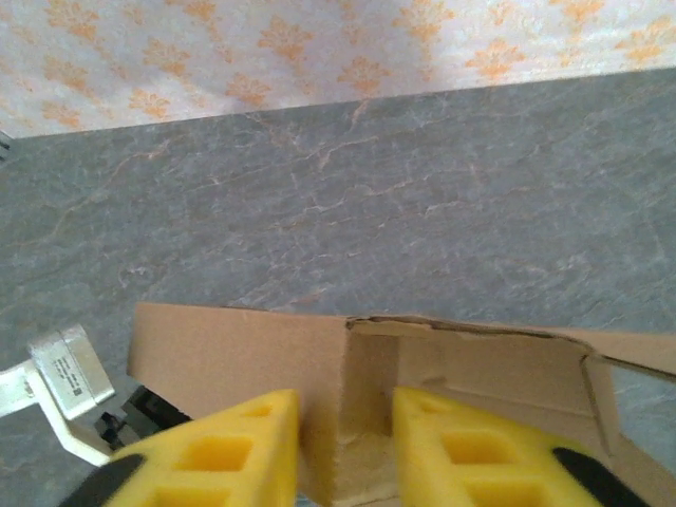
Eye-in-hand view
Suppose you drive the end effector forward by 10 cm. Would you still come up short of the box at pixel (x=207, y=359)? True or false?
false
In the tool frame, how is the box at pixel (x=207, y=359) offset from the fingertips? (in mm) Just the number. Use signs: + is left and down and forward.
+48, +26, +45
